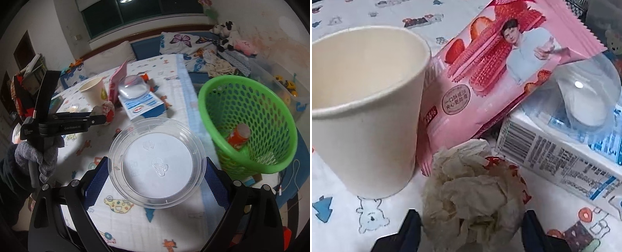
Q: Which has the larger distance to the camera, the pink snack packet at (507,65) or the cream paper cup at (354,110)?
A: The pink snack packet
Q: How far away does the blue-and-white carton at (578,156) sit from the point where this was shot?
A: Approximately 13.4 cm
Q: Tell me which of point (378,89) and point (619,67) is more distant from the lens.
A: Point (619,67)
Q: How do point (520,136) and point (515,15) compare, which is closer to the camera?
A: Point (515,15)
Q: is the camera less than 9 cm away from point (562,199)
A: No
